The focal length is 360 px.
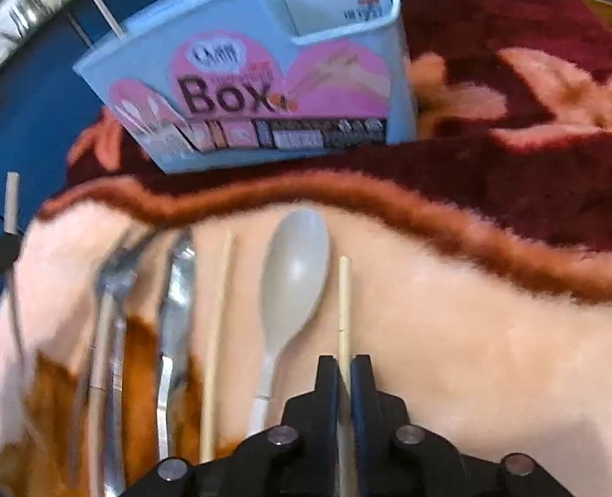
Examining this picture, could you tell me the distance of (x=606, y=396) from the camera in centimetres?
8.2

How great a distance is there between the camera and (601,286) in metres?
0.102

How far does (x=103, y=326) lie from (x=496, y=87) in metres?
0.273

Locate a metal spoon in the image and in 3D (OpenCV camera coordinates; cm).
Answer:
(176,313), at (-6.4, 3.1, 16.6)

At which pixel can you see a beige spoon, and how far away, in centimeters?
[293, 272], 14.7 centimeters

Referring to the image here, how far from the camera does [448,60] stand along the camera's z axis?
204mm

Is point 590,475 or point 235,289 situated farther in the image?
point 235,289

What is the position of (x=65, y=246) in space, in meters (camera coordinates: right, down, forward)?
(-0.203, -0.006, 0.251)

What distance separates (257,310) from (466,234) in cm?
9.4

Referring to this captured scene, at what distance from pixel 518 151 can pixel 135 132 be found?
22.9 centimetres

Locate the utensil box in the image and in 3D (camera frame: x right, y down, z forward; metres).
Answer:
[269,82], at (-0.019, -0.081, 0.160)

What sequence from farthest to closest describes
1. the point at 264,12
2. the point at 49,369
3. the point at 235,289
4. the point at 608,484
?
the point at 49,369
the point at 235,289
the point at 264,12
the point at 608,484

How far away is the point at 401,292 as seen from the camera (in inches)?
5.23

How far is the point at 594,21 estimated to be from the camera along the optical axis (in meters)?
0.191

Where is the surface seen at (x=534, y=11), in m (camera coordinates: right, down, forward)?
(0.194, -0.220, 0.217)

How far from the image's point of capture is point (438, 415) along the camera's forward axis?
0.105m

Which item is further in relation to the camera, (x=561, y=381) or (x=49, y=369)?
(x=49, y=369)

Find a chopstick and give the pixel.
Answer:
(344, 313)

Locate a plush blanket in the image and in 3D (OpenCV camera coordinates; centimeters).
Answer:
[513,337], at (7.3, 3.1, 10.8)

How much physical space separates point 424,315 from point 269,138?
127 millimetres

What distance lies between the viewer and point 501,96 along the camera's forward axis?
0.596 ft

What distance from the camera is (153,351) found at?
162 millimetres
